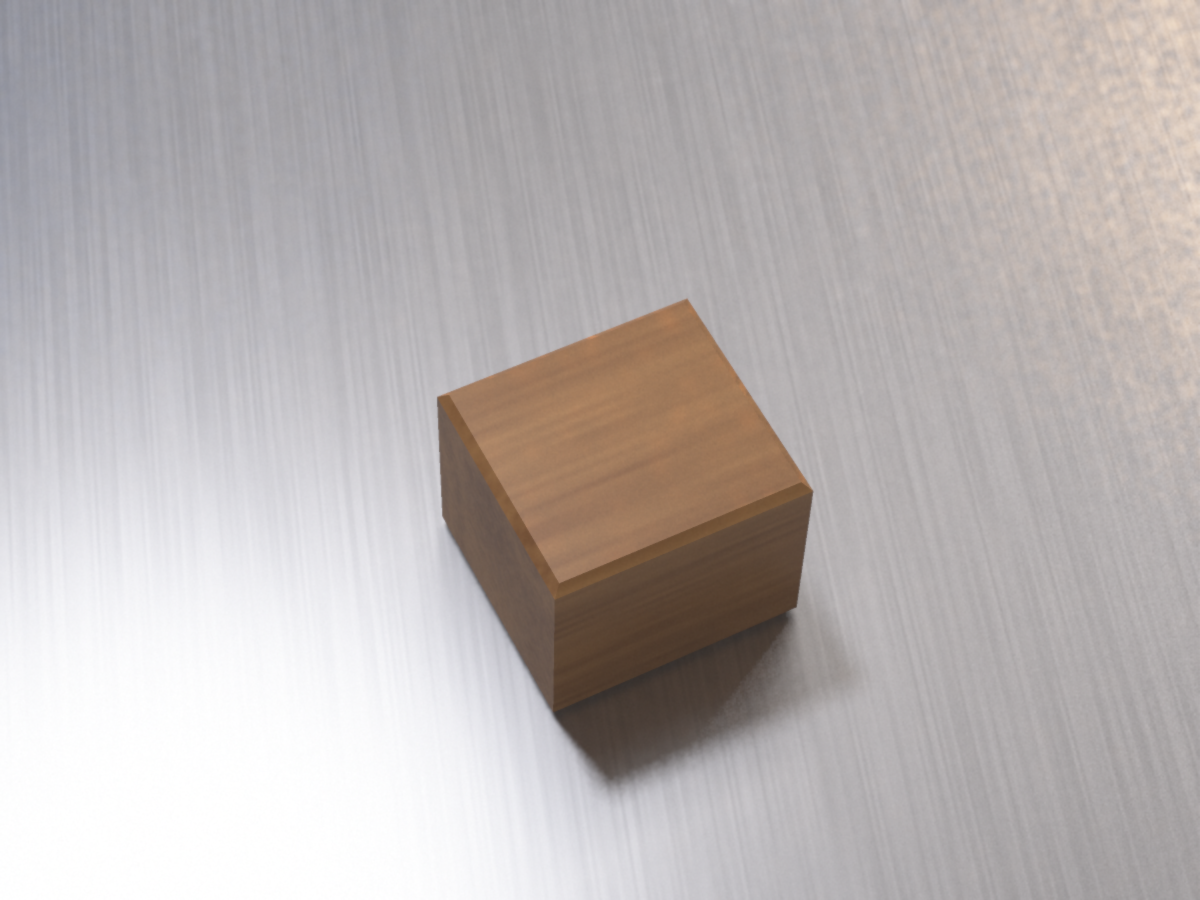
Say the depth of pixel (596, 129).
48.9 centimeters
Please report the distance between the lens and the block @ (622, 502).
40.6 centimeters
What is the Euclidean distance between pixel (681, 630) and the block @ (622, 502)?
2.7 centimeters
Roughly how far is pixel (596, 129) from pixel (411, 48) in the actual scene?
3.6 centimeters
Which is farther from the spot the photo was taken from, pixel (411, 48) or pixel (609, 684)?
Pixel (411, 48)
